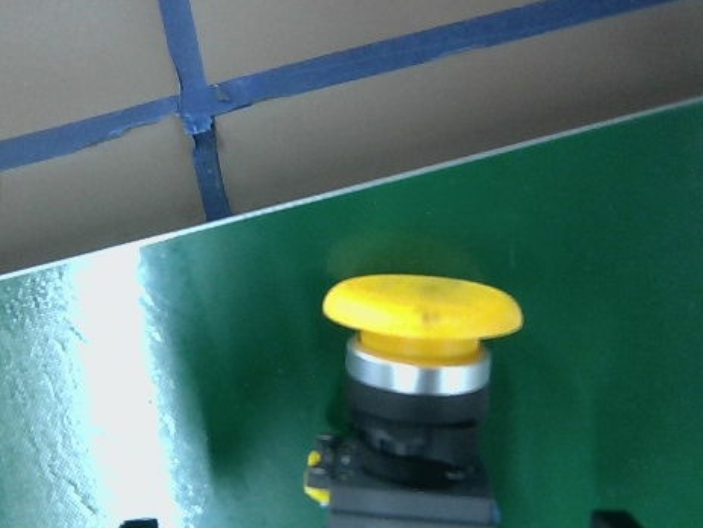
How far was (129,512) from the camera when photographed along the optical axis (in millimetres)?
166

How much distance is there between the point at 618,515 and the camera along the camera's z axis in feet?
0.47

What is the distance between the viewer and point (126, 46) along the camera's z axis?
0.23 metres

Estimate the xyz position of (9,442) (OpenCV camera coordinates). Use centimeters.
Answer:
(-8.3, 4.3, 16.6)

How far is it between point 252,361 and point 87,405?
41 millimetres

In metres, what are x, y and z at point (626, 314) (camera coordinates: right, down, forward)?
(0.063, 0.012, 0.164)

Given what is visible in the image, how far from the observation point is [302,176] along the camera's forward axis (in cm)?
23.2

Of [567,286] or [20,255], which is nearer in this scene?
[567,286]

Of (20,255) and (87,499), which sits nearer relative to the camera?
(87,499)

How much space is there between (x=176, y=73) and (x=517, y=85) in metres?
0.11

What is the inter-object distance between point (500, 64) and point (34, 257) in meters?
0.17

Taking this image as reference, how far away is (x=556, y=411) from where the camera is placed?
0.16 meters

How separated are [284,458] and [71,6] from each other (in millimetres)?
166

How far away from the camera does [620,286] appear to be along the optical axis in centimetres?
16.3

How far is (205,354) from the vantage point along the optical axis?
6.49 inches

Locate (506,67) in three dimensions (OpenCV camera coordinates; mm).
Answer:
(50, -63, 229)

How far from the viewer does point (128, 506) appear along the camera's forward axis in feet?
0.55

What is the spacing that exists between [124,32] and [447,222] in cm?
13.7

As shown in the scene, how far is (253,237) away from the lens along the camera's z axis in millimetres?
164

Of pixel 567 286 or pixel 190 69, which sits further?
pixel 190 69

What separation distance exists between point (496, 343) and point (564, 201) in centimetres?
3.6
